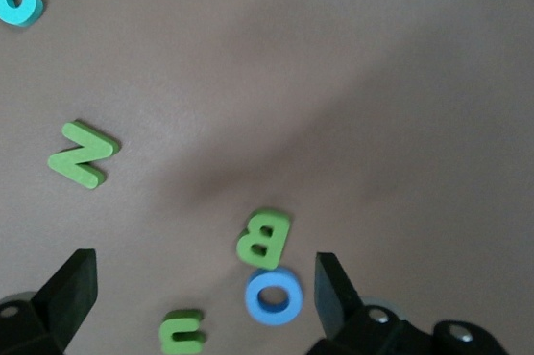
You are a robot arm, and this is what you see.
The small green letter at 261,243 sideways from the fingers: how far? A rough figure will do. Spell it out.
three centimetres right
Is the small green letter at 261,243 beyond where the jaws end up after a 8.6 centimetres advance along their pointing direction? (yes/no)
no
